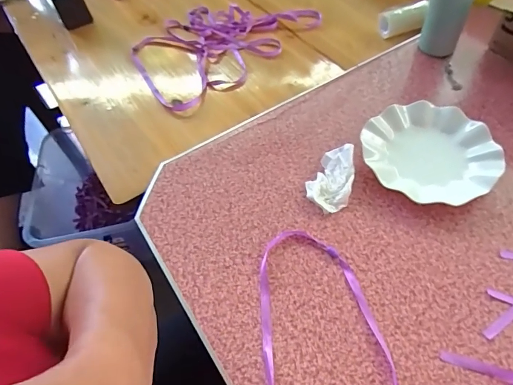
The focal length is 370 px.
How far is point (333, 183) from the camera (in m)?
0.493
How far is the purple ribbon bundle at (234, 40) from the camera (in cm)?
77.6
